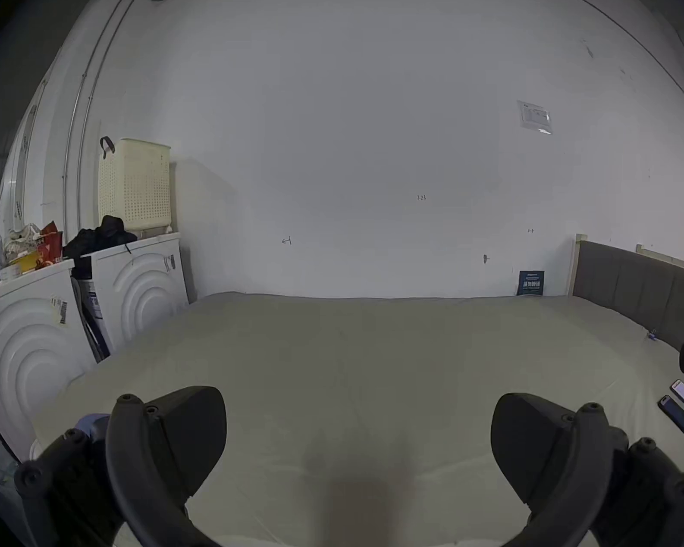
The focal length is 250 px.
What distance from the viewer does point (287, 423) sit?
40.3cm

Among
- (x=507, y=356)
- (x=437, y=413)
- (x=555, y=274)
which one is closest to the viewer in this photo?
(x=437, y=413)

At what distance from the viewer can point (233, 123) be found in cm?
106.9

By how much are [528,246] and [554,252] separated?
0.198m

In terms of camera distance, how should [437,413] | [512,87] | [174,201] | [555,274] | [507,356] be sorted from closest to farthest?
[437,413] → [507,356] → [512,87] → [555,274] → [174,201]

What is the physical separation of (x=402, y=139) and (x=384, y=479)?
1.193 meters

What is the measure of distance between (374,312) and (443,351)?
360 mm

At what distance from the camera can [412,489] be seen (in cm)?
25.3

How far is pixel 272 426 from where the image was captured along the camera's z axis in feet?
1.287

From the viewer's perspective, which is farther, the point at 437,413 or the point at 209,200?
the point at 209,200

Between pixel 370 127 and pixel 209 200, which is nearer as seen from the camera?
pixel 370 127

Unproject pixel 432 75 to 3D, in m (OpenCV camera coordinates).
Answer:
(0.421, -0.982, 0.889)

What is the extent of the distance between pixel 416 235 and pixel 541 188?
0.757m

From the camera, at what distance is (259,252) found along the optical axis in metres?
1.215

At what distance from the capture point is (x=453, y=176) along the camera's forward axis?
3.307ft

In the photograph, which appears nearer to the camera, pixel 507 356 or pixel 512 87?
pixel 507 356

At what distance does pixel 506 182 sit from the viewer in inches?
38.35

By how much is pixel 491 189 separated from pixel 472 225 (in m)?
0.206

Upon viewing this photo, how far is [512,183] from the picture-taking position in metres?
0.969

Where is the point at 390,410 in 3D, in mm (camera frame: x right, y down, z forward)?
(91, 272, 429)

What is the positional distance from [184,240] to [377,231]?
1.110 meters

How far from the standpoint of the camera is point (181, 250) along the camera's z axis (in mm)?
1282

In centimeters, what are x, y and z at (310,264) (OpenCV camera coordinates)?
(-15.3, -4.2, 119.1)
